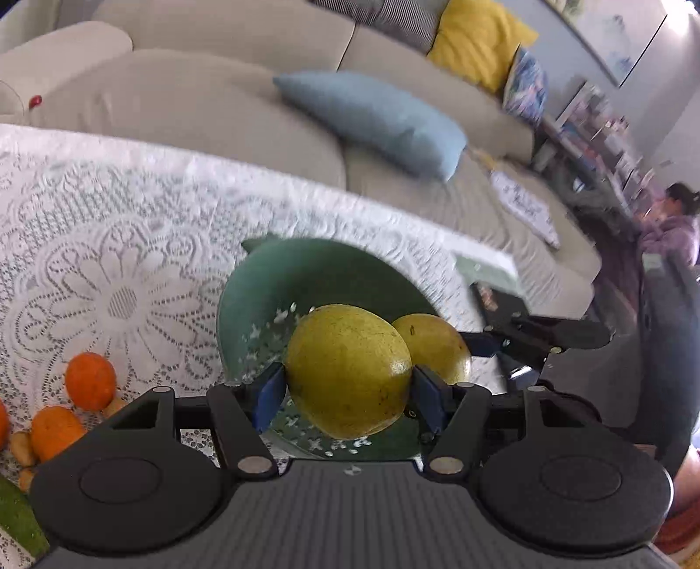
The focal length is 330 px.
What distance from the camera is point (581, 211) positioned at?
126.3cm

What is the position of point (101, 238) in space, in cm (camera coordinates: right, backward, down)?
(-26.5, -26.8, -5.7)

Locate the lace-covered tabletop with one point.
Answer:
(110, 245)

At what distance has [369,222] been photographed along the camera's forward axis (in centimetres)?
50.0

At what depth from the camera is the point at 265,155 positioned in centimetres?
50.5

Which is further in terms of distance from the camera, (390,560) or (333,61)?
(333,61)

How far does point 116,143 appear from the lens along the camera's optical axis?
1.187 feet

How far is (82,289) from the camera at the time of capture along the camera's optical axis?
22.7cm

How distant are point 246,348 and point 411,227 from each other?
37.5 centimetres

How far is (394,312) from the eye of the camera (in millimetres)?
314

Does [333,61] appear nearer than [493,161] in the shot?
Yes

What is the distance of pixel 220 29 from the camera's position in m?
0.756

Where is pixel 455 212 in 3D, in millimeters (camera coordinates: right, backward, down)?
(235, -697, -180)

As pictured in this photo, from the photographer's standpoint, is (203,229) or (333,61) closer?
(203,229)

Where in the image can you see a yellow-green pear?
(346,372)

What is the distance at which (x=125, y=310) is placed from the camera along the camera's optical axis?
24.0 centimetres

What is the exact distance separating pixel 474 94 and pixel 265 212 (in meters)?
1.166

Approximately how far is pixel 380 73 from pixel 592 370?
119.6cm

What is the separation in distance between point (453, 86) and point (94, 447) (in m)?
1.407
